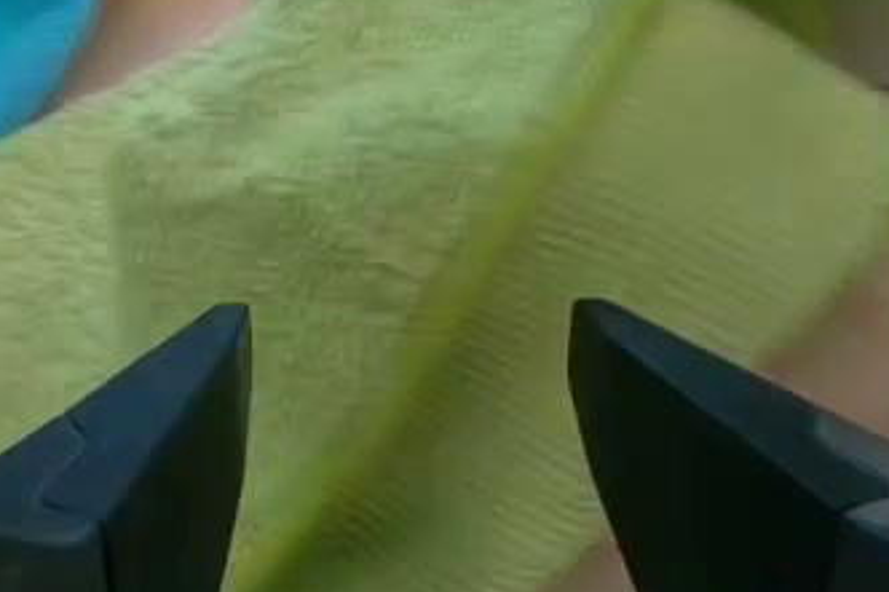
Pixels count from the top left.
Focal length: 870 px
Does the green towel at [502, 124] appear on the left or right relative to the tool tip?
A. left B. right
B.
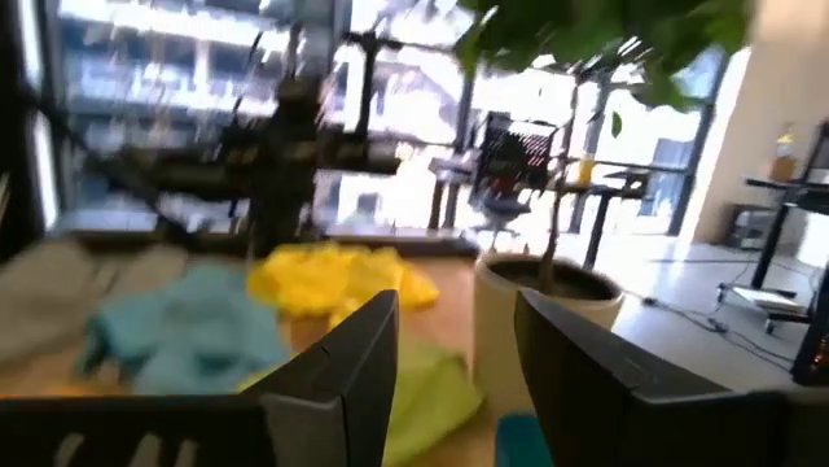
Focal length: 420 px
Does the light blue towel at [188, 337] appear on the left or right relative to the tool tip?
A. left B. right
A.
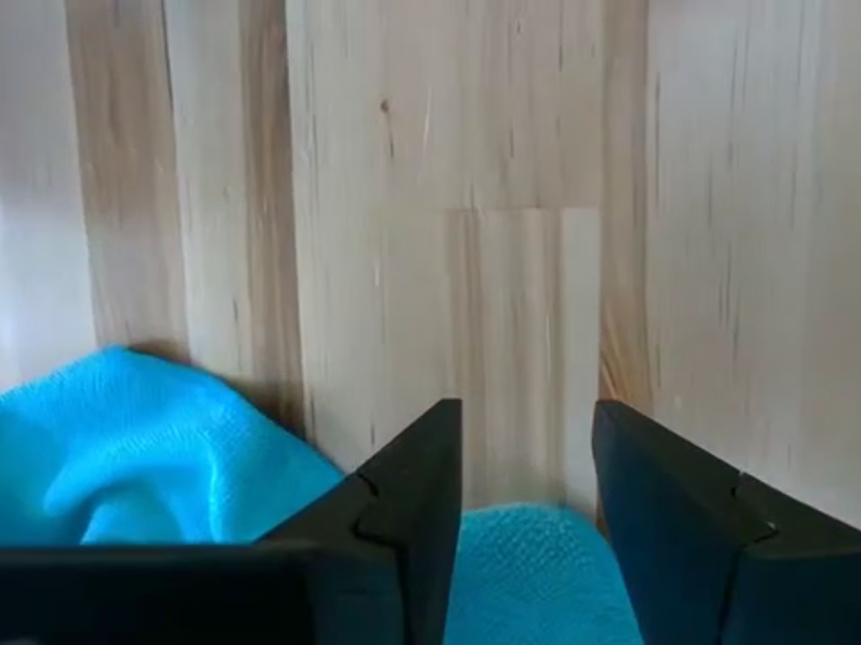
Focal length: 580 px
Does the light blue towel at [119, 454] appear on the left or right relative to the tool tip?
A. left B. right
A.
